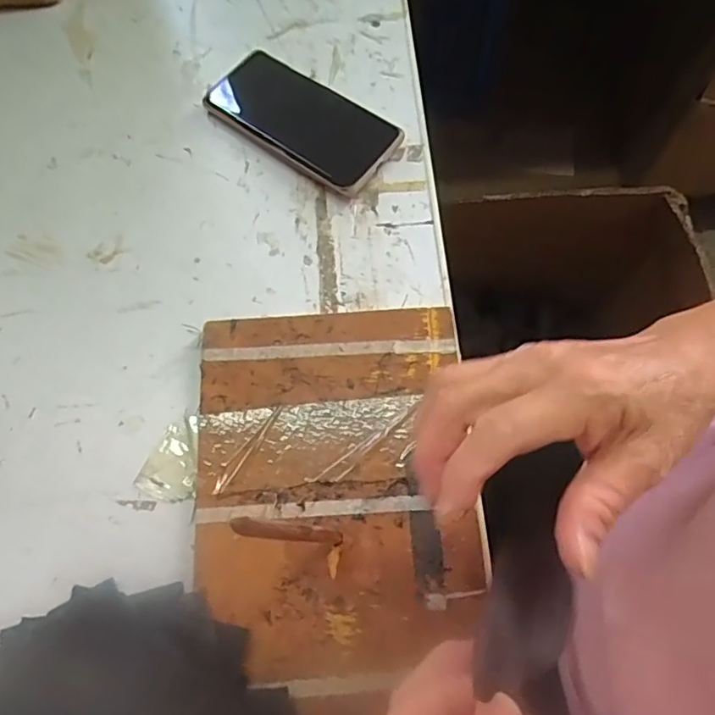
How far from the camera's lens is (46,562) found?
364 mm

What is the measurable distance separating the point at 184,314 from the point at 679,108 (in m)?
0.90

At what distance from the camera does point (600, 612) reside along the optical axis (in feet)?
1.01

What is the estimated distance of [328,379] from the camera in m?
0.39

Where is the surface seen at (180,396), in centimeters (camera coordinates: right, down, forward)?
(-12.4, 2.7, 39.8)

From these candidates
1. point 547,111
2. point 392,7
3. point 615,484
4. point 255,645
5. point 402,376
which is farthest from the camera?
point 547,111

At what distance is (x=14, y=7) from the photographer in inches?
20.12

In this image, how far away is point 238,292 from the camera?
426mm

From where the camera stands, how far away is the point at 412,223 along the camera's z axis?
0.44m

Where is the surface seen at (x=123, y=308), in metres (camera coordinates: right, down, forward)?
(-0.176, -0.037, 0.426)

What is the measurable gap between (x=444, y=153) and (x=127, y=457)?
0.93 metres

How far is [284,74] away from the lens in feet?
1.62

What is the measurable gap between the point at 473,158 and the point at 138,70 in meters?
0.75

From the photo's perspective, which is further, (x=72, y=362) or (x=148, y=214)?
(x=148, y=214)

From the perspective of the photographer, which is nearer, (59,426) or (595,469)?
(595,469)

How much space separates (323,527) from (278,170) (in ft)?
0.93

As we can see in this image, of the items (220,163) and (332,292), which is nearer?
(332,292)

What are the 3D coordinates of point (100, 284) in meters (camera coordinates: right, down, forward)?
(-0.197, -0.056, 0.434)

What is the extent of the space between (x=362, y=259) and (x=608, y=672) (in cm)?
30.2

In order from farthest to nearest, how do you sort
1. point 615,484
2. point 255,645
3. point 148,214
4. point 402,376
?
point 148,214
point 402,376
point 255,645
point 615,484

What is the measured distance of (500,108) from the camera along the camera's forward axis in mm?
994

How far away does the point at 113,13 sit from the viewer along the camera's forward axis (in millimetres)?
532

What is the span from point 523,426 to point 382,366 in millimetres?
191
